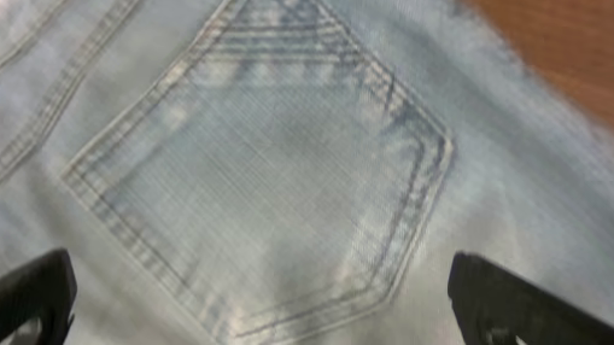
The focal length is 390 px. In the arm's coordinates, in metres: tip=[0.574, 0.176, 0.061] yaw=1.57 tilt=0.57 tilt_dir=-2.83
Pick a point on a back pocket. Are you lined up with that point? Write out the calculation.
Back pocket: at (258, 176)
Going straight down, the gripper lands at: (300, 231)
Error right in the picture ~ -0.018 m
Error up in the picture ~ 0.021 m
Picture right, in the arm's axes = (cos(yaw), sin(yaw)) = (cos(1.57), sin(1.57)) = (0.001, 1.000)
Picture up, in the arm's axes = (-sin(yaw), cos(yaw)) = (-1.000, 0.001)
Move = error right * picture right + error up * picture up = -0.018 * (0.001, 1.000) + 0.021 * (-1.000, 0.001) = (-0.021, -0.018) m
Target = tip + move = (0.574, 0.176) + (-0.021, -0.018) = (0.553, 0.158) m
Distance to move = sqrt((-0.021)**2 + (-0.018)**2) = 0.028 m
Lined up (within 0.02 m)? 0.028 >= 0.02, so no
